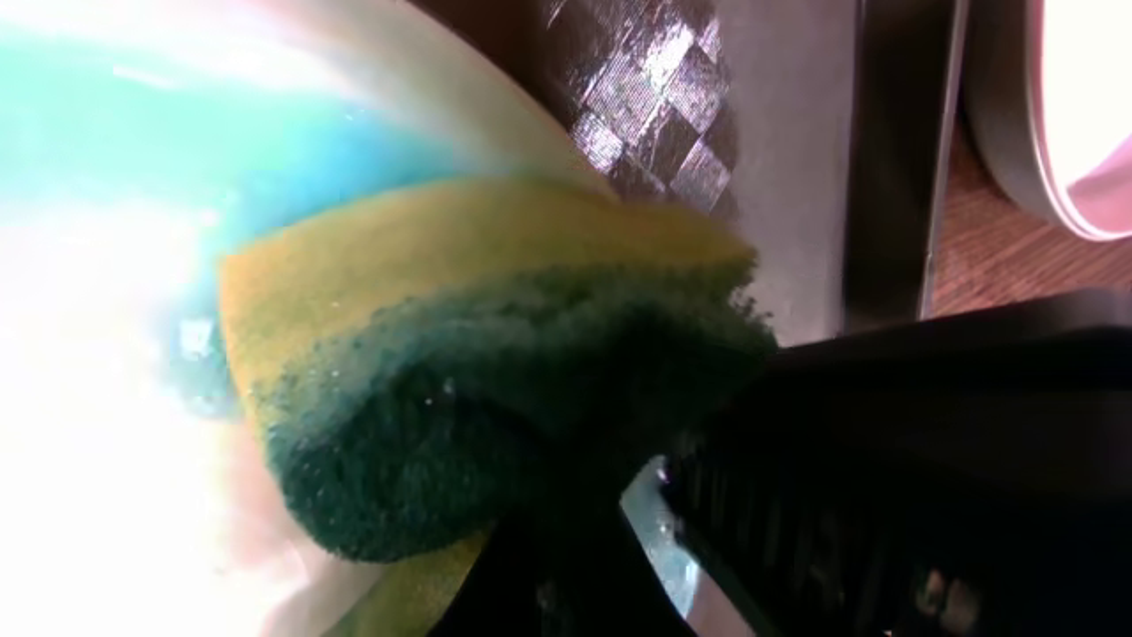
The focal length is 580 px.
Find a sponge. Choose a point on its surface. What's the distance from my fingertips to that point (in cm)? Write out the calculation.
Where the fingertips would meet: at (561, 523), depth: about 9.5 cm
Sponge: at (481, 321), depth: about 8.3 cm
Forward = object depth - fingertip depth = 8.3 - 9.5 = -1.2 cm
Right of the fingertips: about -1.1 cm
Down from the fingertips: about -3.4 cm
Straight-line distance = sqrt(forward^2 + right^2 + down^2) = sqrt((-1.2)^2 + (-1.1)^2 + (-3.4)^2) = 3.8 cm
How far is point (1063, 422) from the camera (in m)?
0.052
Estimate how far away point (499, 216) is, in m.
0.087
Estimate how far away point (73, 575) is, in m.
0.078
